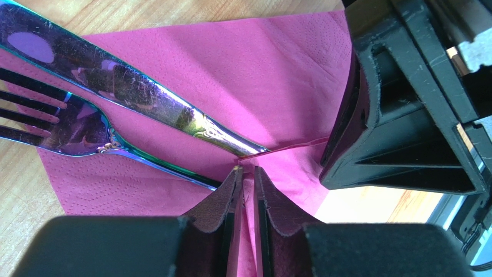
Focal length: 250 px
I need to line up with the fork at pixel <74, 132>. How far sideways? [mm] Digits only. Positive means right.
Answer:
-77
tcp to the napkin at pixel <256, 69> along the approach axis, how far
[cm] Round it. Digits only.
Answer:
4
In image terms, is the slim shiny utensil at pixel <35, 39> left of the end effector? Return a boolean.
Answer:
true
